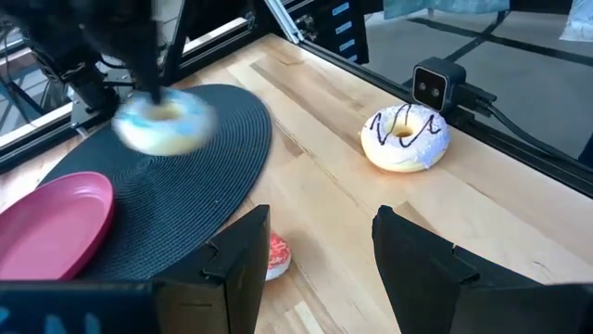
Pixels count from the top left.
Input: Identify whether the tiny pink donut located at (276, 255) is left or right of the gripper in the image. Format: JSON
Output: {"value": "left"}
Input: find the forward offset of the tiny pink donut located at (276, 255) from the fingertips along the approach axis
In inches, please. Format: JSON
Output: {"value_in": 4.5}
